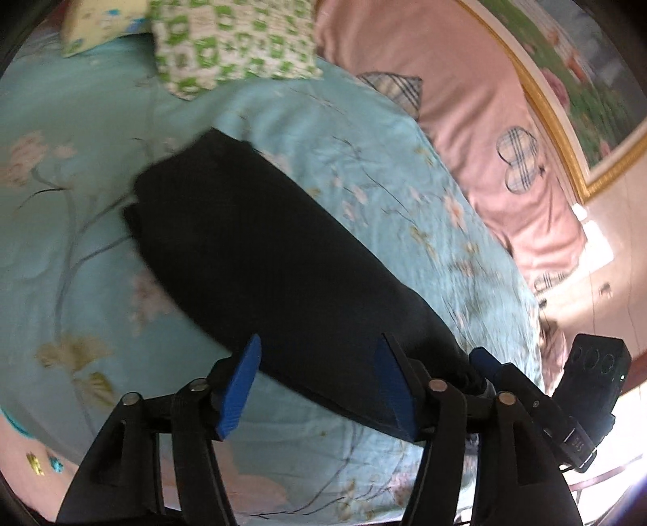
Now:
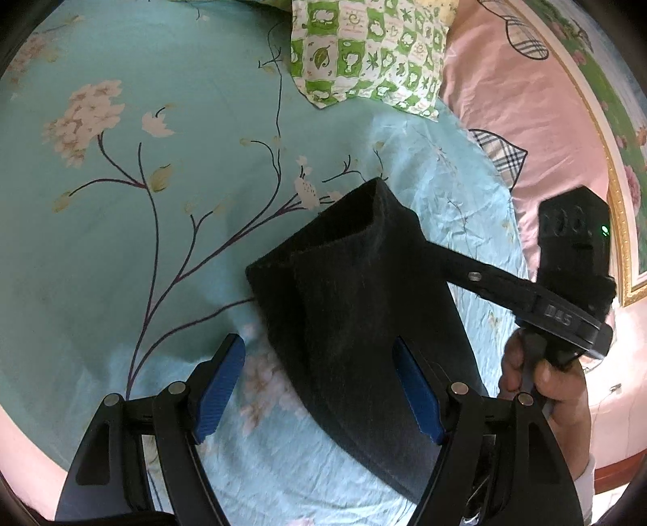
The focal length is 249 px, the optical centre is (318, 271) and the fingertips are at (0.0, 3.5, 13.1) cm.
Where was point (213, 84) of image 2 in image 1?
[101, 111]
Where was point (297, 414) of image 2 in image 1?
[178, 318]
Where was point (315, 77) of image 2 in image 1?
[181, 77]
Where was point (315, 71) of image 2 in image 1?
[180, 73]
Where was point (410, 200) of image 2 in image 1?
[280, 143]
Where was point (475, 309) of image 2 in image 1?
[386, 224]
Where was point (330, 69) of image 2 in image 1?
[191, 67]
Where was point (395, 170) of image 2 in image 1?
[263, 124]
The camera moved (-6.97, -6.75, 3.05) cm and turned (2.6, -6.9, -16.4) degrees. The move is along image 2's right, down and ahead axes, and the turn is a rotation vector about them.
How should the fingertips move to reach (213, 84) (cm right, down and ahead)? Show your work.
Same point in image 1: (101, 111)
Lens distortion: too large to triangulate
Depth by eye ~ 14.1 cm
Right of the camera ~ -8.2 cm
Down from the camera ~ -14.6 cm
From the fingertips = (right, down, depth) - fingertips = (-8.2, -14.6, 14.1) - (0.0, 3.5, 13.1) = (-8.2, -18.1, 1.0) cm
Between the fingers? no
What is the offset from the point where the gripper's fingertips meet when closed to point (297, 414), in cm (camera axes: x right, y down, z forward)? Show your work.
Same point in image 1: (178, 318)
Lens distortion: too large to triangulate
Depth by eye ~ 12.1 cm
Right of the camera ~ -1.2 cm
Down from the camera ~ 7.9 cm
From the fingertips = (right, down, depth) - fingertips = (-1.2, 7.9, 12.1) - (0.0, 3.5, 13.1) = (-1.2, 4.4, -1.0) cm
Between the fingers? no
